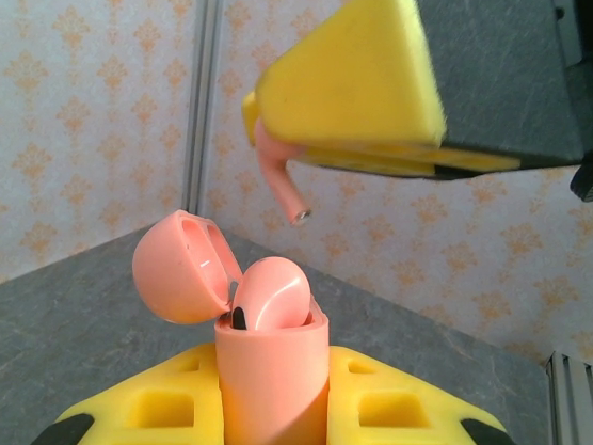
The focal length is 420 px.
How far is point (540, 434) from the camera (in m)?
0.496
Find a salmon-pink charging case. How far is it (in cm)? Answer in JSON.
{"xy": [273, 369], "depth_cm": 7.0}
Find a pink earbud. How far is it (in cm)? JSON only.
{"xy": [271, 300], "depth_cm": 7.7}
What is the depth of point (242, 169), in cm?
86.6
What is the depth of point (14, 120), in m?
0.567
